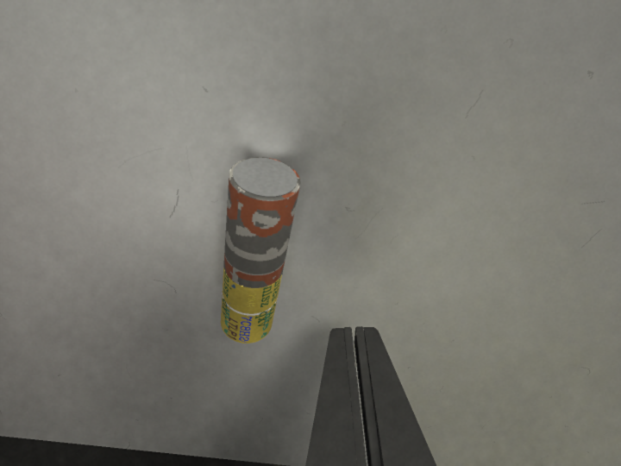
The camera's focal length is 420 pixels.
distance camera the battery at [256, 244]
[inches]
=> 3.4 inches
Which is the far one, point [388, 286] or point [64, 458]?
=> Point [64, 458]
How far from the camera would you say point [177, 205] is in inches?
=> 3.8 inches
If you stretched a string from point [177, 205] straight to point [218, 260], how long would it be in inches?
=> 0.8 inches
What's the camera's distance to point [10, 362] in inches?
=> 5.6 inches
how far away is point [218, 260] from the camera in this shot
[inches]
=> 4.3 inches
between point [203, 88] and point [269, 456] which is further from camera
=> Point [269, 456]
